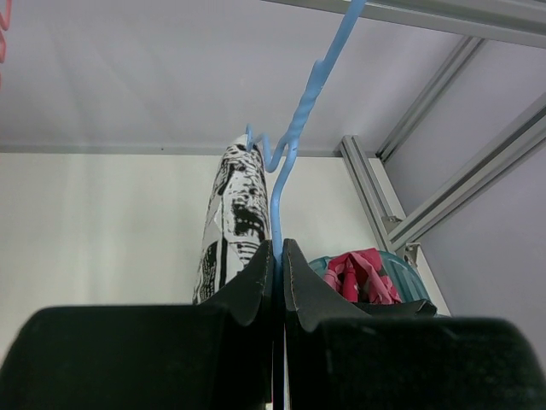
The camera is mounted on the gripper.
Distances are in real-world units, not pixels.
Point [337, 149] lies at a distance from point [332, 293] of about 0.812 m.
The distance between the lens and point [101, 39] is 0.508 m.
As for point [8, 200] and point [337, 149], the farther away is point [337, 149].
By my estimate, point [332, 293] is 0.084 m from the camera.
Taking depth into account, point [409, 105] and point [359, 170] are 0.196 m apart.
